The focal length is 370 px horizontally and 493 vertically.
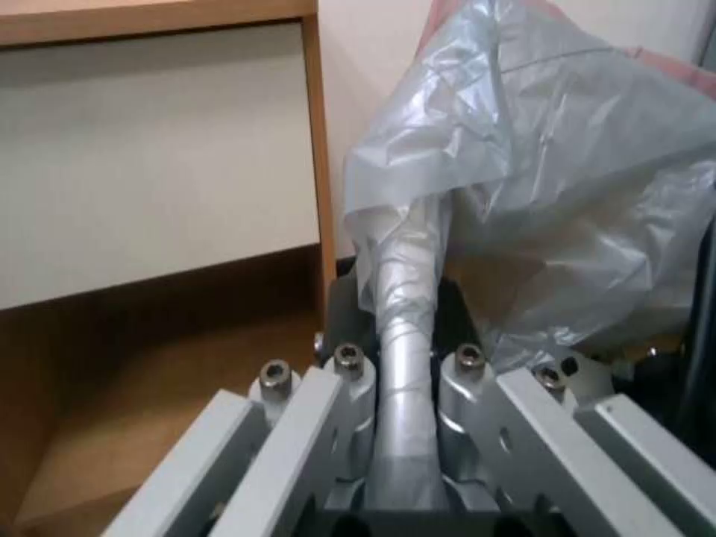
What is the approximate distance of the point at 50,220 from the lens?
273 millimetres

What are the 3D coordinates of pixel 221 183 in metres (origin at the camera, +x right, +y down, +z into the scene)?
(-0.110, -0.051, 0.292)

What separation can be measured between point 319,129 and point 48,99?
0.18 meters

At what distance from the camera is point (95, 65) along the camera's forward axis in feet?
0.78

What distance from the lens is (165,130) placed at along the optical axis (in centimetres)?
26.5

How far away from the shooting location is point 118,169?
0.27 metres

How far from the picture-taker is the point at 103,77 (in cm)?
24.2

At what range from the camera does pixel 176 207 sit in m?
0.29

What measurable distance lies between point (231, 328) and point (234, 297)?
6.0 centimetres

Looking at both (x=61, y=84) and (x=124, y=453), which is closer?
(x=61, y=84)

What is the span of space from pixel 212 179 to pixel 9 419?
13.97 inches

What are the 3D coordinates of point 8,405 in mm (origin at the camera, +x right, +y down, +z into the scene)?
(-398, 119, 407)

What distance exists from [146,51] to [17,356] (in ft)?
1.23

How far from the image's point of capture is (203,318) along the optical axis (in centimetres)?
60.3

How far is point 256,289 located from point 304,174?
37.0 cm

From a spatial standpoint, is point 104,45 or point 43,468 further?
point 43,468

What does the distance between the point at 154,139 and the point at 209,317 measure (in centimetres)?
37.7

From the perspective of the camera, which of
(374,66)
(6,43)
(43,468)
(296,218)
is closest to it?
(6,43)

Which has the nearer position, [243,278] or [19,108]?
[19,108]

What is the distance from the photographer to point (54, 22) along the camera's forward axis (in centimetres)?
21.5

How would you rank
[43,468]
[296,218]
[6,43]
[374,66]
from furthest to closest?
1. [374,66]
2. [43,468]
3. [296,218]
4. [6,43]

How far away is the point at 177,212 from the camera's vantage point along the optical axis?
0.960 ft

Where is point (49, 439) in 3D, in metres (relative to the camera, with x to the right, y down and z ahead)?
(-0.394, 0.166, 0.456)
